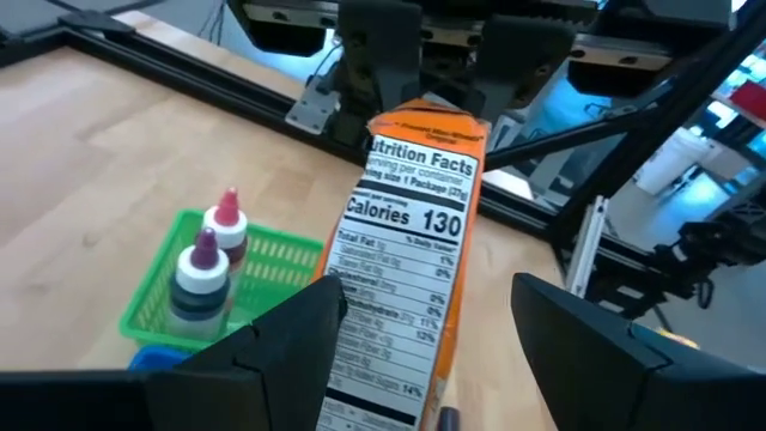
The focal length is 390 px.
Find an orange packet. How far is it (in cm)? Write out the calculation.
Location: (395, 253)
Opposite edges: (323, 257), (464, 279)
Apparent span = √((464 − 323)² + (279 − 257)²) = 143 px
True span ≈ 4.0 cm
Depth = focal length × true span / apparent span = 390 × 4.0 / 143 = 10.9 cm
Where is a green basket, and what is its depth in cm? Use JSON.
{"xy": [283, 255], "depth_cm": 32.6}
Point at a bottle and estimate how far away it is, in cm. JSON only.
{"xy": [200, 280], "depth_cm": 21.4}
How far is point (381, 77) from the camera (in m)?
0.14
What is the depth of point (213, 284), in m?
0.22
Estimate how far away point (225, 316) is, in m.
0.27
